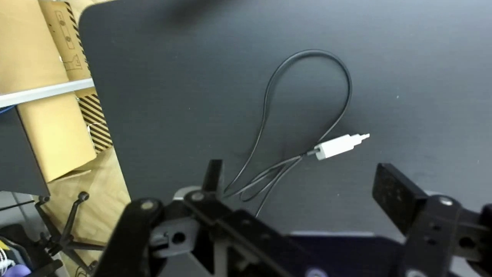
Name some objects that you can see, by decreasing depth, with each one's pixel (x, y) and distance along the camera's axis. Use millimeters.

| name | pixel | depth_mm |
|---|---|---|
| black office chair | [57, 241] | 2034 |
| brown cardboard box | [55, 127] | 1204 |
| black cable | [281, 168] | 545 |
| white connector adapter | [328, 149] | 491 |

